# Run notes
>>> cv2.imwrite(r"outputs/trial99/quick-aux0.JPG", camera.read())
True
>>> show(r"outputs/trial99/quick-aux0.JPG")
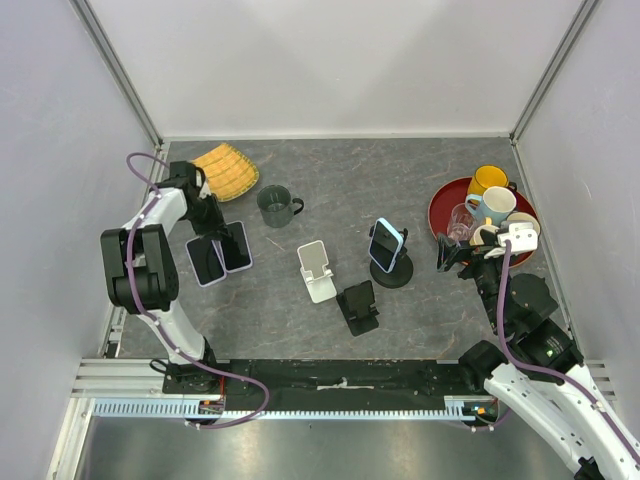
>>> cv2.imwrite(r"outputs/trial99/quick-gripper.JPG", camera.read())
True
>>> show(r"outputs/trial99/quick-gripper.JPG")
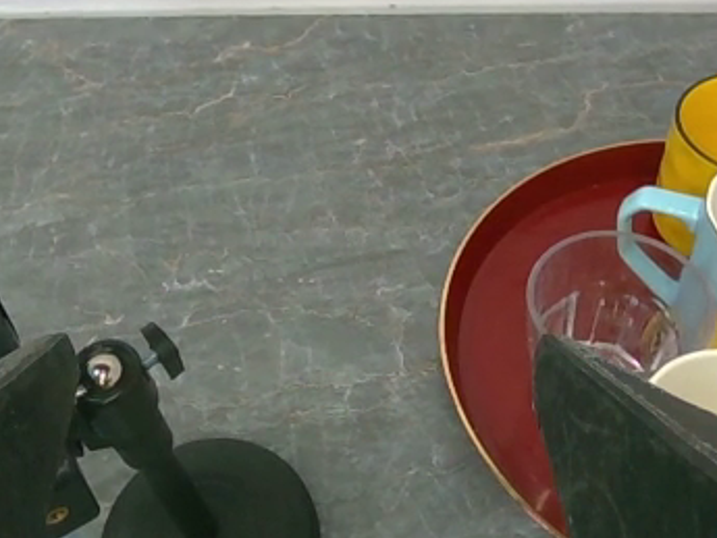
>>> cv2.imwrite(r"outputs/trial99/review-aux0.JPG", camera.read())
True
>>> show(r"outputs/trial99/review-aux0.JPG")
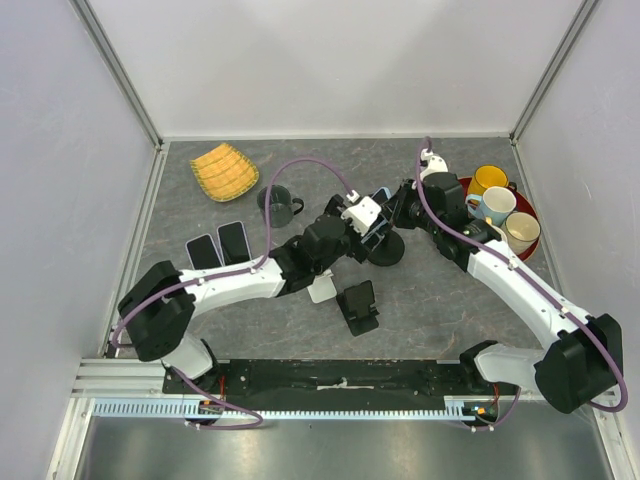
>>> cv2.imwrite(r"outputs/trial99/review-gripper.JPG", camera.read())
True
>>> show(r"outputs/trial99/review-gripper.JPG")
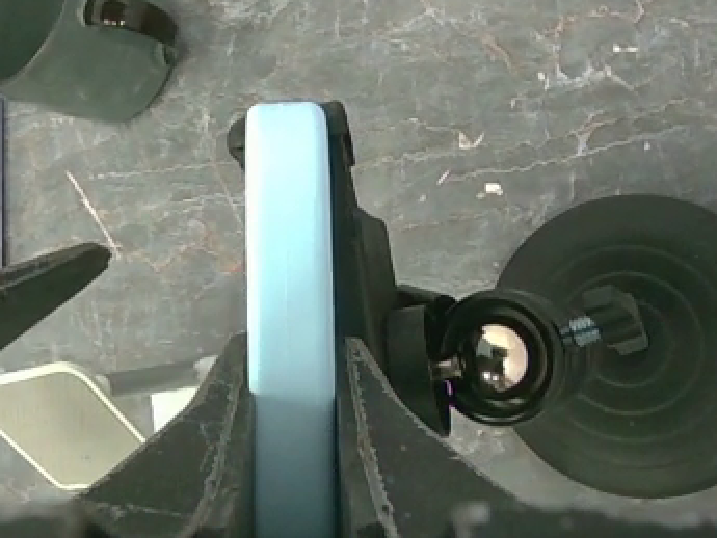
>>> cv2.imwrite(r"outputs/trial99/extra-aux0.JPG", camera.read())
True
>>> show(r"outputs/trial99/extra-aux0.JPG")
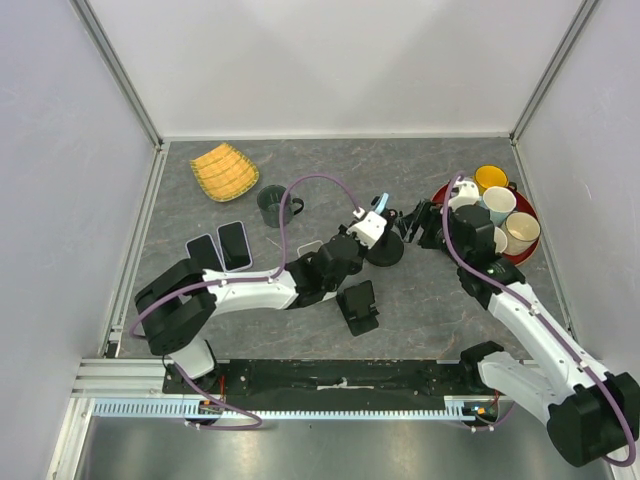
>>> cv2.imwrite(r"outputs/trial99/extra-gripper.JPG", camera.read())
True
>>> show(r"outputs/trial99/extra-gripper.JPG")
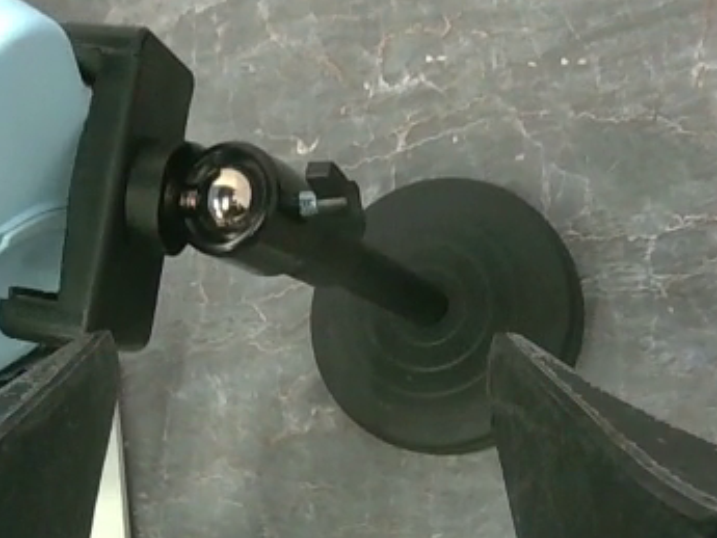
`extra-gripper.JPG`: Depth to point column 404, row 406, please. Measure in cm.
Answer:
31.8 centimetres
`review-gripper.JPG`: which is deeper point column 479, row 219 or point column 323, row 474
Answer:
point column 479, row 219
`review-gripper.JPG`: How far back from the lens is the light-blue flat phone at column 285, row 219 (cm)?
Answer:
11.6 centimetres
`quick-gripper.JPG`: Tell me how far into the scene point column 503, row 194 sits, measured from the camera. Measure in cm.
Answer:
51.5 centimetres
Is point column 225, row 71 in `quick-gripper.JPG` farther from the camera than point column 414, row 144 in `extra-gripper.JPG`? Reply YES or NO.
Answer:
YES
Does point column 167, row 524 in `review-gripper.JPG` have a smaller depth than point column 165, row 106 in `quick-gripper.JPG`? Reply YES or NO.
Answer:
YES
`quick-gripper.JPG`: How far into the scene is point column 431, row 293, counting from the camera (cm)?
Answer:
50.7 centimetres
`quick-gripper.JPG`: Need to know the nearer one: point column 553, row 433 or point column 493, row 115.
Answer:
point column 553, row 433
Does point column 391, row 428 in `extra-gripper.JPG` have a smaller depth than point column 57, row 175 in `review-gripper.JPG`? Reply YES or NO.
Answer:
YES
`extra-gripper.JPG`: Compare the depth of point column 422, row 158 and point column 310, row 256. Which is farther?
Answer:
point column 422, row 158
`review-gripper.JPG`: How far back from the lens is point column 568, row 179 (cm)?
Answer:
33.4 centimetres
